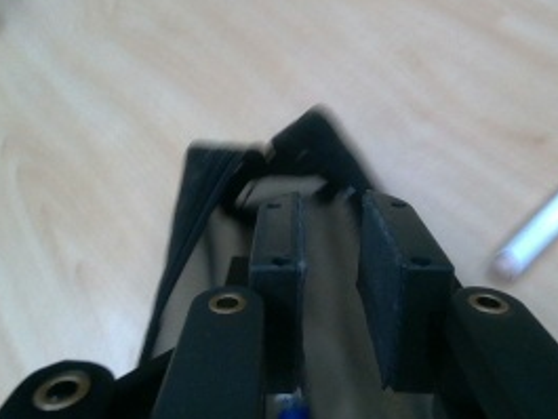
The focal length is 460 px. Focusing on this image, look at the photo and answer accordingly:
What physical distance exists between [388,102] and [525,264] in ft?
0.38

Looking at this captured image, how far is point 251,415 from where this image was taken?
5.1 cm

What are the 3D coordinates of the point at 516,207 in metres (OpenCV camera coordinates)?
(0.114, -0.001, 0.217)

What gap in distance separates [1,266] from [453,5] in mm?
311

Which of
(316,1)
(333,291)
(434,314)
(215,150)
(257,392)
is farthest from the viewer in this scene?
(316,1)

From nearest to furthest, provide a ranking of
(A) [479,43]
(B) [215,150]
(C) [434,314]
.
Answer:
(C) [434,314] → (B) [215,150] → (A) [479,43]

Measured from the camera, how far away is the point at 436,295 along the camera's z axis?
0.07 m

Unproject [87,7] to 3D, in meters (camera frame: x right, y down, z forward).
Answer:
(-0.148, -0.156, 0.355)

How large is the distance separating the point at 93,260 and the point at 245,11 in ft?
0.65

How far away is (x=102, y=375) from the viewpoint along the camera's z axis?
0.203ft

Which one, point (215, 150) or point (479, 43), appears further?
point (479, 43)

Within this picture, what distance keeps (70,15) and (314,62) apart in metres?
0.20

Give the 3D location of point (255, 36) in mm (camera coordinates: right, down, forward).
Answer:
(-15, -115, 306)

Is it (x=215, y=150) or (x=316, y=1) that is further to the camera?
(x=316, y=1)

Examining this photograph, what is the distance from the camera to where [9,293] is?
243mm

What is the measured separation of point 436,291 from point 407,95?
0.21 meters

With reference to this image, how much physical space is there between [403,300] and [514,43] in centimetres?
25.0

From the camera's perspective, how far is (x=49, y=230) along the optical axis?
25.9 cm

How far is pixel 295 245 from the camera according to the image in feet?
0.28

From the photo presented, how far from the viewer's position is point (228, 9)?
0.32 metres

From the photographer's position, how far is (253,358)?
2.39 inches

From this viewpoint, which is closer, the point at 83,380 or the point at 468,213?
the point at 83,380

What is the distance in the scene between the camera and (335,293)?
21.2 cm
